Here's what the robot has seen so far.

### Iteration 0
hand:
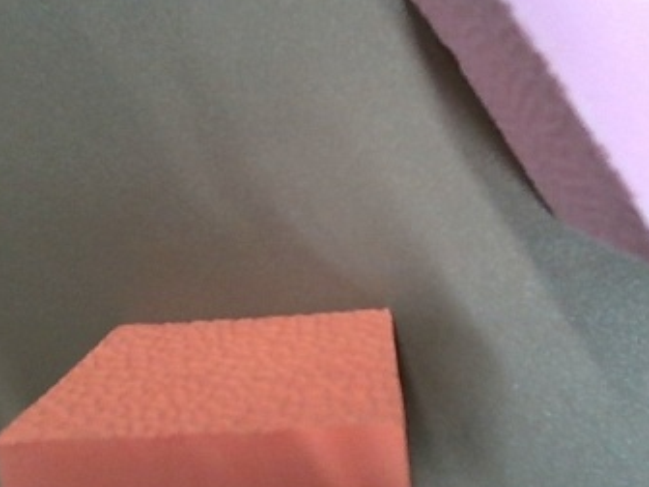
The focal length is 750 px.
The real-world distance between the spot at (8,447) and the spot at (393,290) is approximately 8 centimetres.
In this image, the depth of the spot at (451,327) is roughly 16 centimetres.

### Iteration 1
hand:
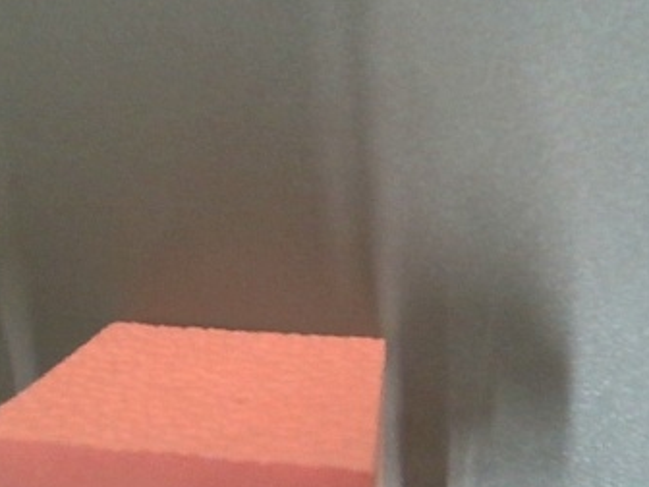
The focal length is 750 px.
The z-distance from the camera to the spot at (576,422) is 15 centimetres.
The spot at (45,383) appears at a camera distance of 12 centimetres.
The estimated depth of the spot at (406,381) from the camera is 15 centimetres.
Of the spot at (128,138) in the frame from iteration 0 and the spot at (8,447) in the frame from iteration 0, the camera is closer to the spot at (8,447) in the frame from iteration 0.

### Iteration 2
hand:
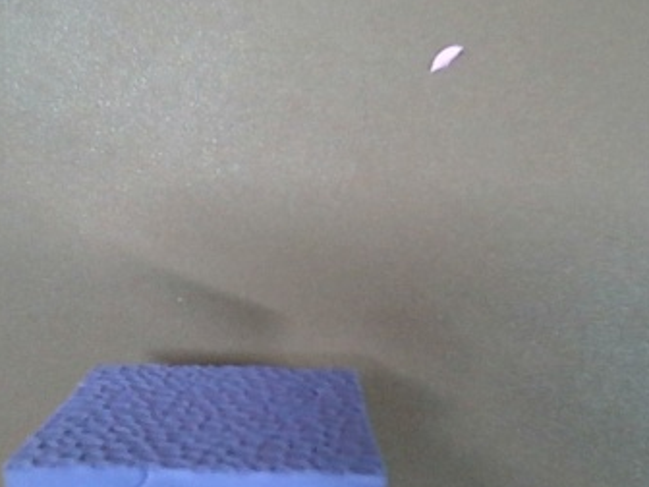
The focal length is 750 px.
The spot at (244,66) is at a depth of 19 centimetres.
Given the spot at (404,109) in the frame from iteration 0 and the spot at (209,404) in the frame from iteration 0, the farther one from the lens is the spot at (404,109) in the frame from iteration 0.
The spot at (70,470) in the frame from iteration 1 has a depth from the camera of 10 centimetres.
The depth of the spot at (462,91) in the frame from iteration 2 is 20 centimetres.
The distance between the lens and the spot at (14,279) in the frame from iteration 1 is 16 centimetres.
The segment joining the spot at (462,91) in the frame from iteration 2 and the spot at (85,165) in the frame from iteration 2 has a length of 10 centimetres.
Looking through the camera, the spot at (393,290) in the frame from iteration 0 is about 16 centimetres away.
